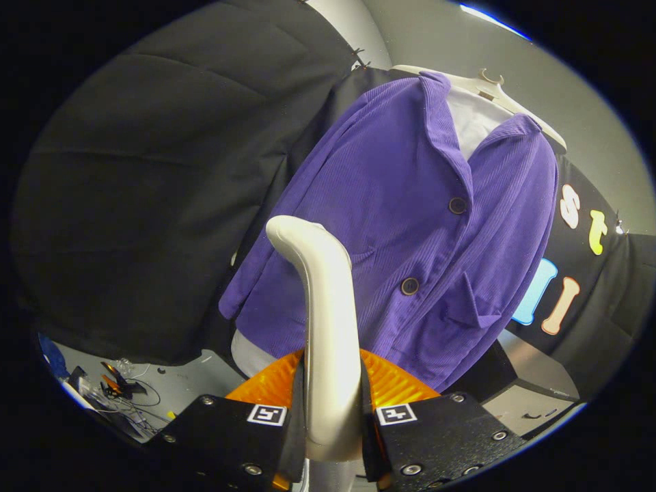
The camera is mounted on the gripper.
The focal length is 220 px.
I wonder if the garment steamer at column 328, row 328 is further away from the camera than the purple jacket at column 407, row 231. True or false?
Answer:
false
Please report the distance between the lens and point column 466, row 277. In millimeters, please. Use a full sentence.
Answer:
Point column 466, row 277 appears at a camera distance of 220 mm.
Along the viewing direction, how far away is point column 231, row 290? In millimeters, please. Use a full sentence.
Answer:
The distance between the lens and point column 231, row 290 is 343 mm.
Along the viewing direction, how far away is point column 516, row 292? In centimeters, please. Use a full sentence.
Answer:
Point column 516, row 292 is at a depth of 22.6 cm.
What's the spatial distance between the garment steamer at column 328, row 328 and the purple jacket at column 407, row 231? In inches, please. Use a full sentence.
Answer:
The garment steamer at column 328, row 328 and the purple jacket at column 407, row 231 are 7.6 in apart.
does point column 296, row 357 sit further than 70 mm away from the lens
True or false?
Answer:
true
